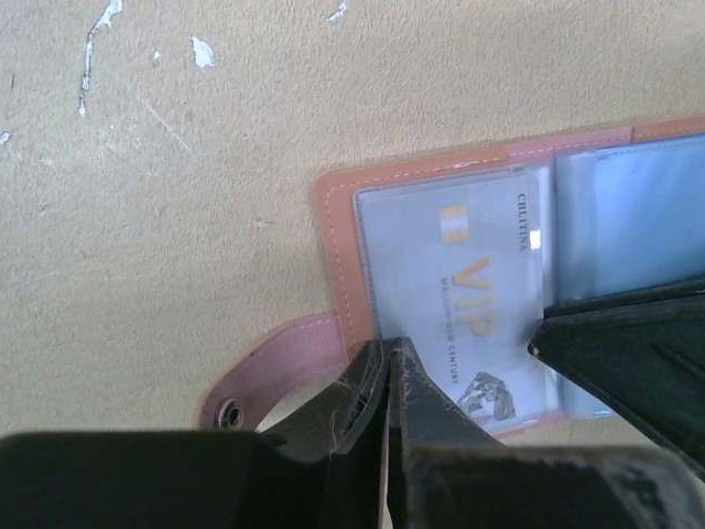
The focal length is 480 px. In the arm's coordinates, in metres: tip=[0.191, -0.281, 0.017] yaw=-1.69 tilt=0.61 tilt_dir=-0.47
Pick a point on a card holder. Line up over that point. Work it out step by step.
Card holder: at (329, 220)
Going straight down, the gripper lands at: (386, 339)
Offset right in the picture ~ -0.017 m
Offset up in the picture ~ 0.039 m
Picture right, in the arm's axes = (cos(yaw), sin(yaw)) = (cos(-1.69), sin(-1.69)) = (-0.119, -0.993)
Picture up, in the arm's axes = (-sin(yaw), cos(yaw)) = (0.993, -0.119)
Move = offset right * picture right + offset up * picture up = -0.017 * (-0.119, -0.993) + 0.039 * (0.993, -0.119) = (0.041, 0.012) m
New position = tip + move = (0.191, -0.281) + (0.041, 0.012) = (0.232, -0.269) m
Length of the move = sqrt(0.041**2 + 0.012**2) = 0.043 m
Lined up to begin with (within 0.02 m)? 0.043 >= 0.02, so no
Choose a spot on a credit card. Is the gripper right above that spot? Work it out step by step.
Credit card: at (454, 287)
Going straight down, the gripper lands at: (386, 339)
Offset right in the picture ~ 0.021 m
Offset up in the picture ~ 0.019 m
Picture right, in the arm's axes = (cos(yaw), sin(yaw)) = (cos(-1.69), sin(-1.69)) = (-0.119, -0.993)
Picture up, in the arm's axes = (-sin(yaw), cos(yaw)) = (0.993, -0.119)
Move = offset right * picture right + offset up * picture up = 0.021 * (-0.119, -0.993) + 0.019 * (0.993, -0.119) = (0.016, -0.023) m
New position = tip + move = (0.191, -0.281) + (0.016, -0.023) = (0.207, -0.304) m
Length of the move = sqrt(0.016**2 + (-0.023)**2) = 0.028 m
Lined up (within 0.02 m)? 0.028 >= 0.02, so no
